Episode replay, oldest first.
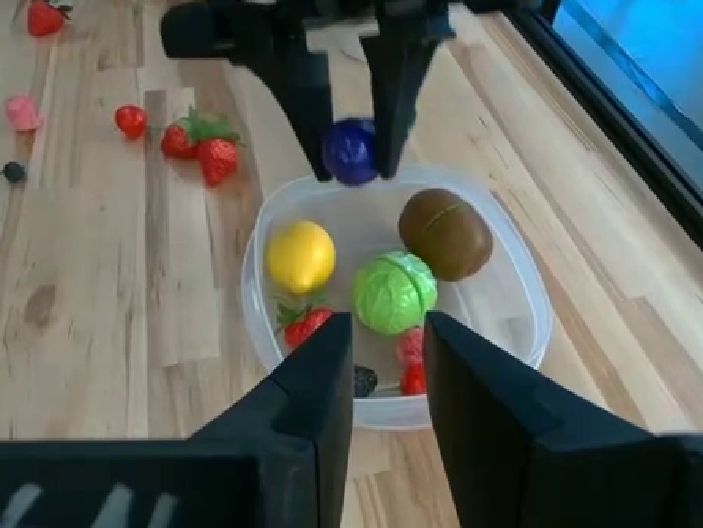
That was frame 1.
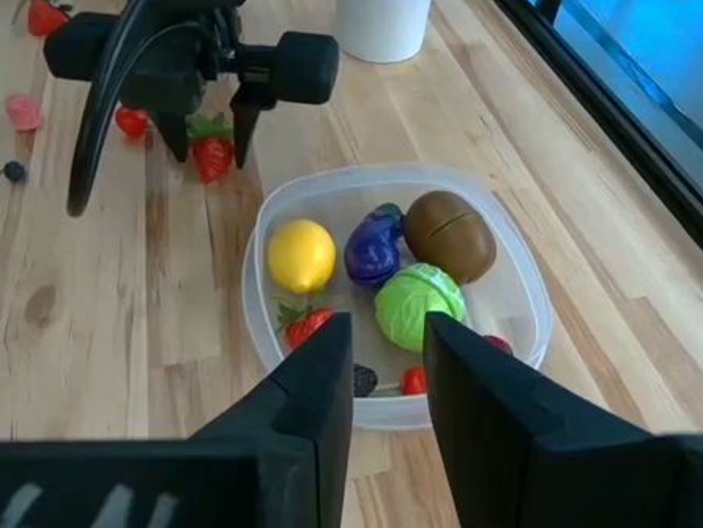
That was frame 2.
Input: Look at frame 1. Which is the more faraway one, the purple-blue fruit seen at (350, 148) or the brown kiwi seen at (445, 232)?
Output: the brown kiwi
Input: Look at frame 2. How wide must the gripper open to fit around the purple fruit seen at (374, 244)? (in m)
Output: 0.03 metres
